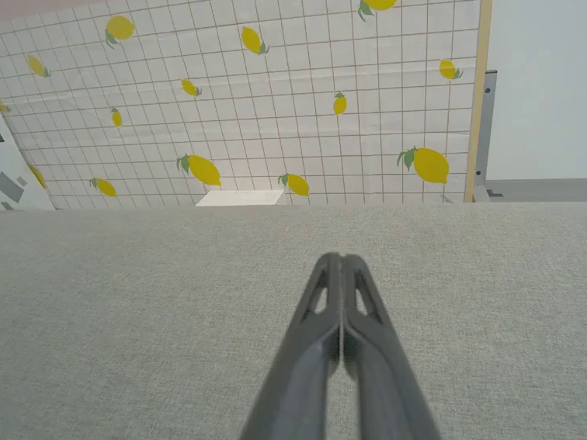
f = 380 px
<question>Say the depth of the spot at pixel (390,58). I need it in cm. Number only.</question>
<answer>77.9</answer>
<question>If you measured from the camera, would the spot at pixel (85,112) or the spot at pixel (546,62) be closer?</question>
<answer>spot at pixel (546,62)</answer>
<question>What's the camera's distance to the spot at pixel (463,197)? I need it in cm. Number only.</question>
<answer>88.1</answer>
